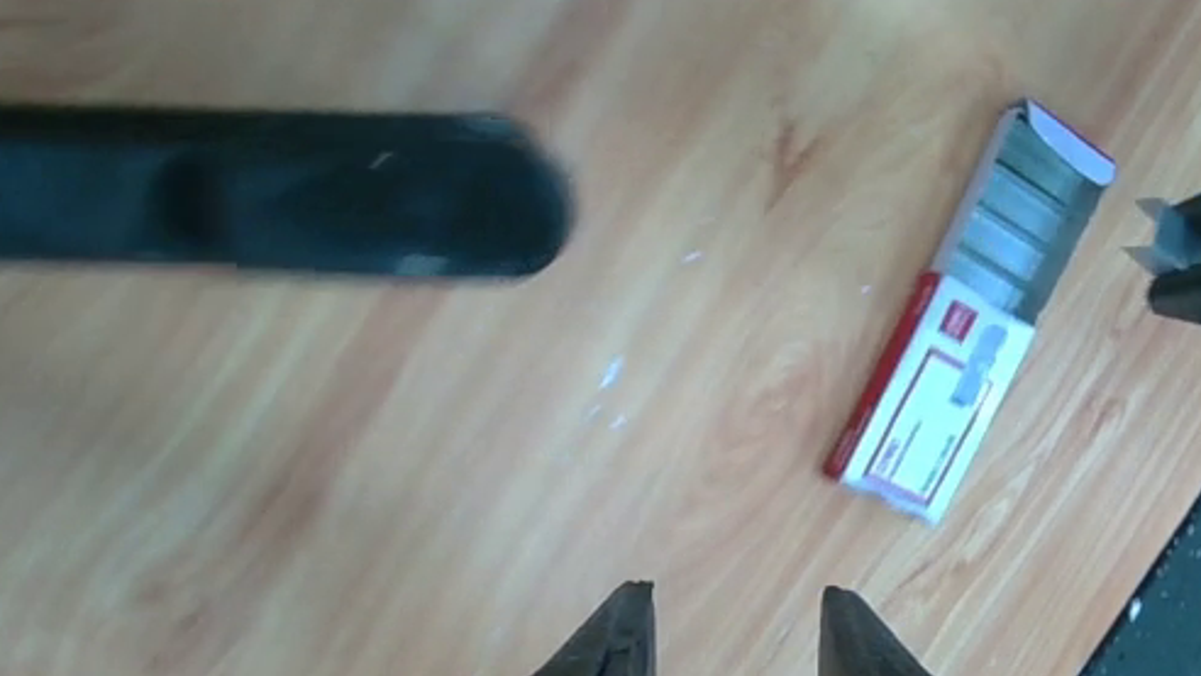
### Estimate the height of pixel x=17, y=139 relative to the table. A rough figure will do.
approx. 0.04 metres

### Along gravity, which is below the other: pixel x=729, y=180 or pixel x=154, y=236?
pixel x=729, y=180

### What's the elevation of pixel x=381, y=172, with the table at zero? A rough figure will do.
approx. 0.06 metres

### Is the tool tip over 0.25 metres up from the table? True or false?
false

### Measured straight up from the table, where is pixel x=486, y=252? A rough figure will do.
approx. 0.07 metres

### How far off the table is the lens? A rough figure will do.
approx. 0.27 metres

